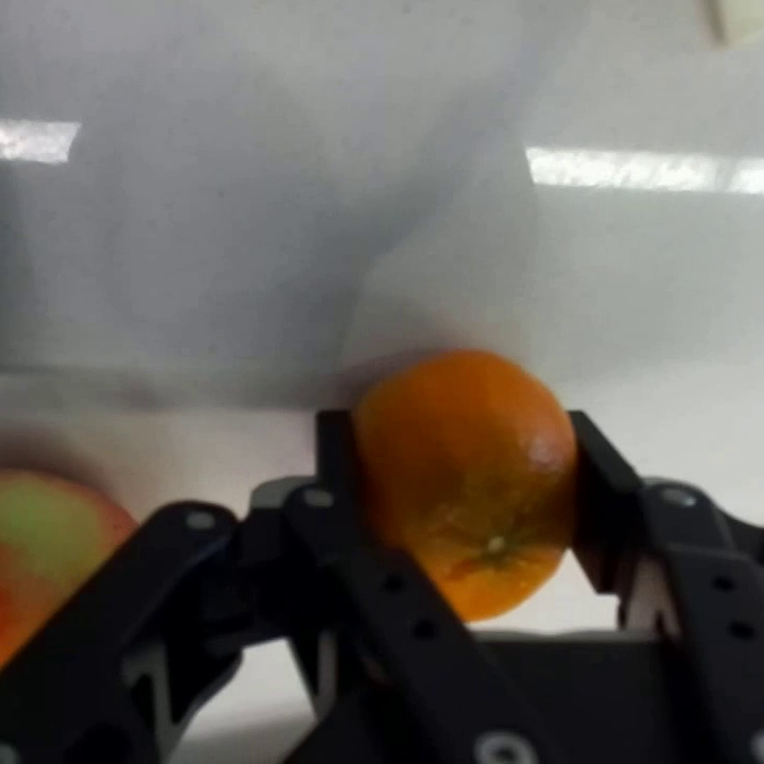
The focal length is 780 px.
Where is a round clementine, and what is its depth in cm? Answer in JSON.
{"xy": [467, 449], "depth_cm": 13.8}
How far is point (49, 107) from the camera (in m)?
0.133
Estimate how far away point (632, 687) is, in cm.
8.9
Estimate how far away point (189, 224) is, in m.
0.148
